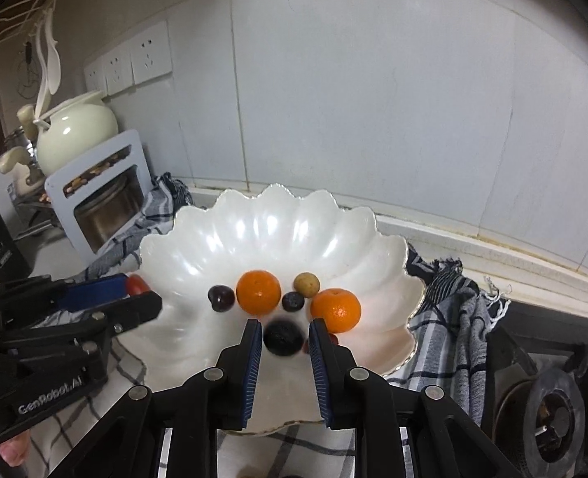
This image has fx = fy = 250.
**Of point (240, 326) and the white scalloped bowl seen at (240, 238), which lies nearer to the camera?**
point (240, 326)

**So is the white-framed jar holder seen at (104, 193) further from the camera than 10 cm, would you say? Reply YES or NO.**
YES

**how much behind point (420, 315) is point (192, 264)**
about 4.1 cm

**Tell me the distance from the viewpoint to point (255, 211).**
about 32.5 cm

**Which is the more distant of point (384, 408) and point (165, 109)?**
point (165, 109)

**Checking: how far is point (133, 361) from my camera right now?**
about 20.2 cm

